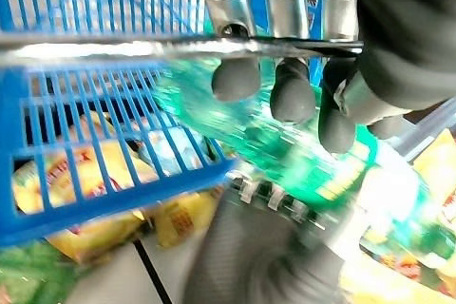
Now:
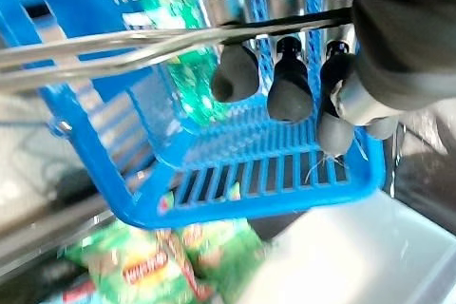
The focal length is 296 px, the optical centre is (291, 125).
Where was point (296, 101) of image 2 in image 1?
moved
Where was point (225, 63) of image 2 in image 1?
moved
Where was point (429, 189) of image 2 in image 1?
hidden
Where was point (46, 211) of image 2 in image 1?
hidden
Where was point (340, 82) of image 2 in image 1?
on the gripper
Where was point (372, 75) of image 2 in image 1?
on the gripper
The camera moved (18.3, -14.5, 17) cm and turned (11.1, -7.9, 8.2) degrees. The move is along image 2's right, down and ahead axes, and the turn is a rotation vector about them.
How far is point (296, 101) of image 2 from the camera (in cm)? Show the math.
Match in image 1: it moved, so can't triangulate
Estimated depth ≈ 11.6 cm
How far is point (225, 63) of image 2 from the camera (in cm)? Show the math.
Match in image 1: it moved, so can't triangulate
Estimated depth ≈ 11.4 cm
